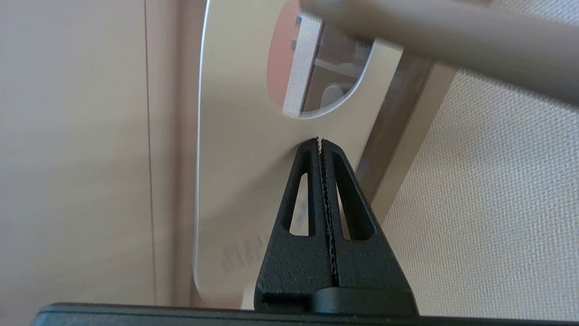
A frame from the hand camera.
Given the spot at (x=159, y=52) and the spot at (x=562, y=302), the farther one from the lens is the spot at (x=159, y=52).
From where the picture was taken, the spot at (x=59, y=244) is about 48.4 cm away.
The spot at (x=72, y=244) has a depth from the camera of 49.9 cm.
